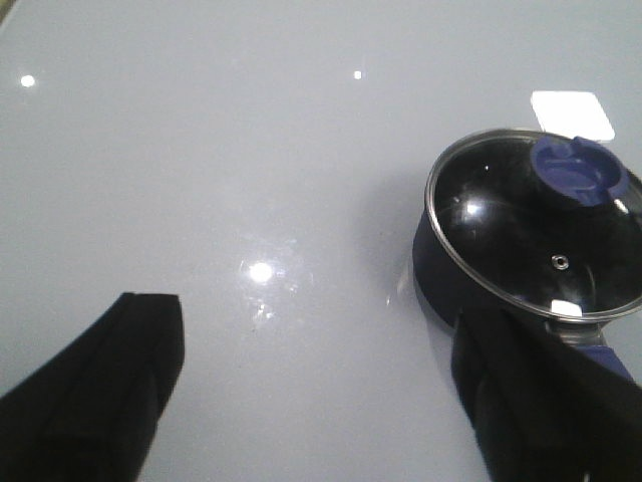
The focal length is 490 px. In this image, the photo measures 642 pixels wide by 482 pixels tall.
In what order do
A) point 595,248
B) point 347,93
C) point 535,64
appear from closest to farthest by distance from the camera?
point 595,248 → point 347,93 → point 535,64

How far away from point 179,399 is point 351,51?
44.7 cm

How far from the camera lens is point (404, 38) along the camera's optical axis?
63.6 cm

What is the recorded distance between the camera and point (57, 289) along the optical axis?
0.404 m

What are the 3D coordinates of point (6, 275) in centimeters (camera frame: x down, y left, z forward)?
(4.7, 26.0, 40.9)

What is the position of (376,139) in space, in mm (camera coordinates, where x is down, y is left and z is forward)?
(-85, -58, 525)

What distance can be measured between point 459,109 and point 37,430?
548mm

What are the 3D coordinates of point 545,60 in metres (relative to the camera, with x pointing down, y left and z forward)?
(-0.197, -0.278, 0.619)

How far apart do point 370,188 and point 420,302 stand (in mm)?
128

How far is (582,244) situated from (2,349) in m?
0.424

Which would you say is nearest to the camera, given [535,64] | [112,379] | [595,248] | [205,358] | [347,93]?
[112,379]

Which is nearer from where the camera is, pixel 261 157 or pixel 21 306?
pixel 21 306

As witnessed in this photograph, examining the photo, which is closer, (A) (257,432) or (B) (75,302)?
(A) (257,432)

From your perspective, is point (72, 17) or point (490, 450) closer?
point (490, 450)

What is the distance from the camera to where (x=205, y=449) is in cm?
33.9

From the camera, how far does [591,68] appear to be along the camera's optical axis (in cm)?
61.3

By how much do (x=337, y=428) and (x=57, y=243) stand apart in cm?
28.3

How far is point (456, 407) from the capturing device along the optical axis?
0.363m

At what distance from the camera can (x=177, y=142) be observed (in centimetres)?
50.9

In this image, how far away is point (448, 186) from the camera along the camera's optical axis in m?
0.374

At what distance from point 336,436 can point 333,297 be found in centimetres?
10.7

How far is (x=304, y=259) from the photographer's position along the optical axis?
432 mm

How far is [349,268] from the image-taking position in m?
0.428
